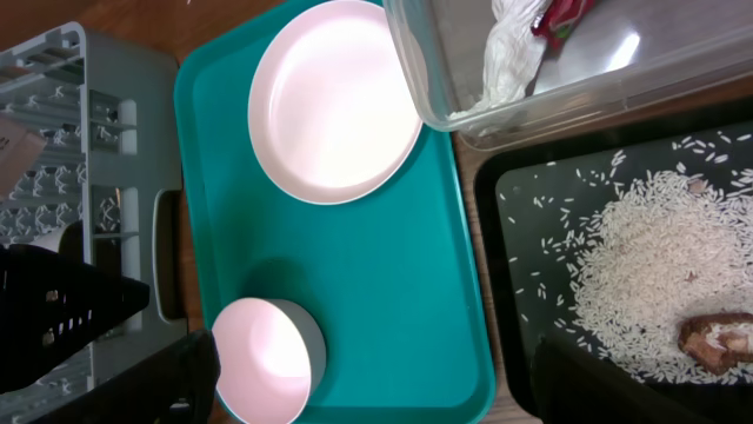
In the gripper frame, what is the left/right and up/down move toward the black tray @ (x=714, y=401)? right 22.1 cm and down 14.4 cm
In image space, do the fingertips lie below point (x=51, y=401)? no
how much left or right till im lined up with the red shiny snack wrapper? right 12.3 cm
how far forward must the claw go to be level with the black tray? 10.3 cm
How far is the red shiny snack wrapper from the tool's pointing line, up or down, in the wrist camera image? up 8.0 cm
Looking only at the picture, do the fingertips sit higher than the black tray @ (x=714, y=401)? yes
